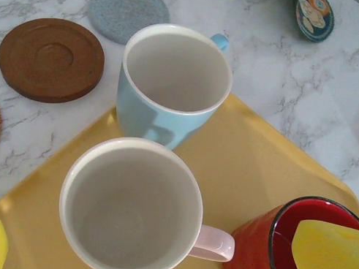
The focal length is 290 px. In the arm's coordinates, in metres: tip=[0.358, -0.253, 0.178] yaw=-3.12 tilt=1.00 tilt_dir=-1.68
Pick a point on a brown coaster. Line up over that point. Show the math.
Brown coaster: pixel (51, 59)
Going straight down, the gripper lands at: (110, 266)
Error right in the image: about -0.079 m
Error up in the image: about 0.204 m
Image right, in the arm's axes = (cos(yaw), sin(yaw)) = (cos(-3.12), sin(-3.12)) = (-1.000, -0.022)
Image up, in the arm's axes = (-sin(yaw), cos(yaw)) = (0.022, -1.000)
Move = error right * image right + error up * image up = -0.079 * (-1.000, -0.022) + 0.204 * (0.022, -1.000) = (0.083, -0.202) m
Target = tip + move = (0.358, -0.253) + (0.083, -0.202) = (0.441, -0.455) m
Length of the move = sqrt(0.083^2 + (-0.202)^2) = 0.218 m
Lined up to begin with (within 0.02 m)? 0.218 >= 0.02, so no
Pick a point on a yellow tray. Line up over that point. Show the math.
Yellow tray: pixel (257, 169)
Going straight down, the gripper lands at: (110, 266)
Error right in the image: about 0.150 m
Error up in the image: about 0.100 m
Image right, in the arm's axes = (cos(yaw), sin(yaw)) = (cos(-3.12), sin(-3.12)) = (-1.000, -0.022)
Image up, in the arm's axes = (-sin(yaw), cos(yaw)) = (0.022, -1.000)
Move = error right * image right + error up * image up = 0.150 * (-1.000, -0.022) + 0.100 * (0.022, -1.000) = (-0.148, -0.103) m
Target = tip + move = (0.358, -0.253) + (-0.148, -0.103) = (0.210, -0.356) m
Length of the move = sqrt((-0.148)^2 + (-0.103)^2) = 0.180 m
Lined up to begin with (within 0.02 m)? 0.180 >= 0.02, so no
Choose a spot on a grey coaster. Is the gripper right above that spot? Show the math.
Grey coaster: pixel (127, 12)
Going straight down, the gripper lands at: (110, 266)
Error right in the image: about 0.000 m
Error up in the image: about 0.300 m
Image right, in the arm's axes = (cos(yaw), sin(yaw)) = (cos(-3.12), sin(-3.12)) = (-1.000, -0.022)
Image up, in the arm's axes = (-sin(yaw), cos(yaw)) = (0.022, -1.000)
Move = error right * image right + error up * image up = 0.000 * (-1.000, -0.022) + 0.300 * (0.022, -1.000) = (0.007, -0.300) m
Target = tip + move = (0.358, -0.253) + (0.007, -0.300) = (0.365, -0.553) m
Length of the move = sqrt(0.007^2 + (-0.300)^2) = 0.300 m
Lined up (within 0.02 m)? 0.300 >= 0.02, so no
